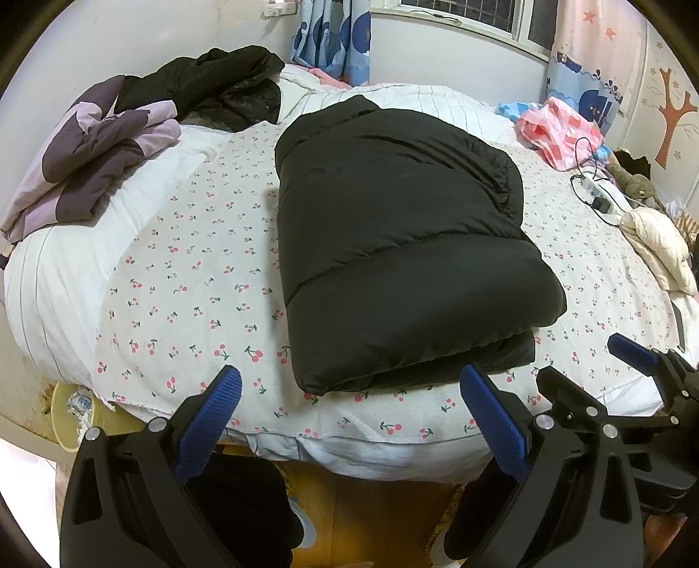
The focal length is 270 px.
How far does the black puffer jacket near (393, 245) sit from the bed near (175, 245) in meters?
My estimate is 0.322 m.
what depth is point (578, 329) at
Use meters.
About 0.274 m from the camera.
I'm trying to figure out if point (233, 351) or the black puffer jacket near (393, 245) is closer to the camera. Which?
The black puffer jacket near (393, 245) is closer to the camera.
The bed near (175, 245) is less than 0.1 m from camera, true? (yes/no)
no
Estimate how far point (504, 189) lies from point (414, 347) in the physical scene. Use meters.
Around 0.217 m.
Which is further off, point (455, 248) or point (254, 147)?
Point (254, 147), I'd say.
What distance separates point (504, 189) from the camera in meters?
About 0.246 m from the camera.
